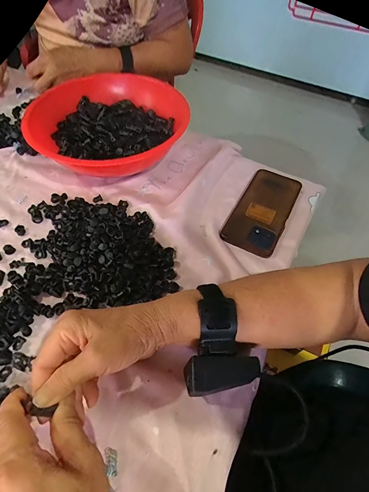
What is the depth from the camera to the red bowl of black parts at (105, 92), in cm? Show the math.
Opposite edges: (21, 122), (189, 122)
True size across the view ≈ 27.9 cm
Size in the image = 189 - 21 = 168 px
Focal length ≈ 280 px
Distance = focal length * true size / size in the image = 280 * 27.9 / 168 = 46.5 cm
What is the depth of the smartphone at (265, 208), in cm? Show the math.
Opposite edges: (278, 173), (242, 249)
True size across the view ≈ 12.6 cm
Size in the image = sqrt((278 - 242)^2 + (249 - 173)^2) = 84 px
Distance = focal length * true size / size in the image = 280 * 12.6 / 84 = 42.0 cm
